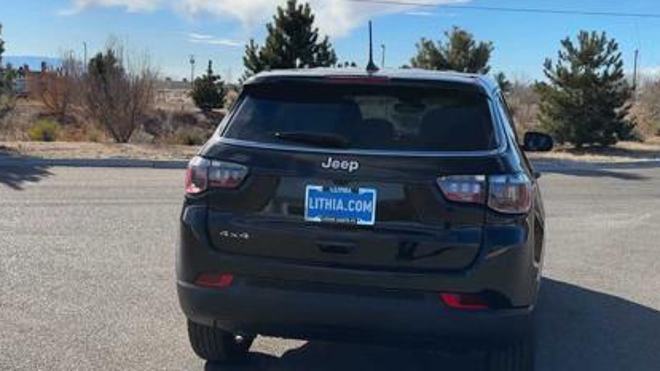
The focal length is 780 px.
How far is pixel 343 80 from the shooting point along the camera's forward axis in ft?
12.9

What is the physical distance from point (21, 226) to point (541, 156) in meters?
14.5

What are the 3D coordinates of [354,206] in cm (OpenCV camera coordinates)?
(11, 9, 357)

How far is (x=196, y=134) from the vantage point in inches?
963

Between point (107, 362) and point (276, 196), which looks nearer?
point (276, 196)

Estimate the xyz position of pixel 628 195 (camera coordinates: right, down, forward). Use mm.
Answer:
(5048, 163, 13228)

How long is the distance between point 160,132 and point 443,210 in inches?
886

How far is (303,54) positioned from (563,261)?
16.7 metres

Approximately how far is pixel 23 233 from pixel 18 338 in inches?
143

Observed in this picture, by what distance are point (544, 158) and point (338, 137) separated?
54.8 feet

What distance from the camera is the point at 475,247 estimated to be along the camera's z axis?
3.49 meters

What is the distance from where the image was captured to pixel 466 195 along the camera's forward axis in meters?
3.49

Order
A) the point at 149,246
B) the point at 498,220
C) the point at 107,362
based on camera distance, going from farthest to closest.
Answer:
1. the point at 149,246
2. the point at 107,362
3. the point at 498,220

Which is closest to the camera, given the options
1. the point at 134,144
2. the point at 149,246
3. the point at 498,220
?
the point at 498,220

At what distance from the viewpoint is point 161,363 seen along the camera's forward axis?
4.48m

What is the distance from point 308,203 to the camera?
3.62 m

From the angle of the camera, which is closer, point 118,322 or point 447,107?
point 447,107

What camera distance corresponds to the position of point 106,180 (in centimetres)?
1320

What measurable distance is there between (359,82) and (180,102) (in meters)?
41.8

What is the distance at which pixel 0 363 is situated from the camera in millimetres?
4389

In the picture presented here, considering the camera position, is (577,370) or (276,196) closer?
(276,196)

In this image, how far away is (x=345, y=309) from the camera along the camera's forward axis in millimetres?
3538

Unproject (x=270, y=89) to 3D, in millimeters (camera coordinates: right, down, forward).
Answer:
(-304, -485, 4021)
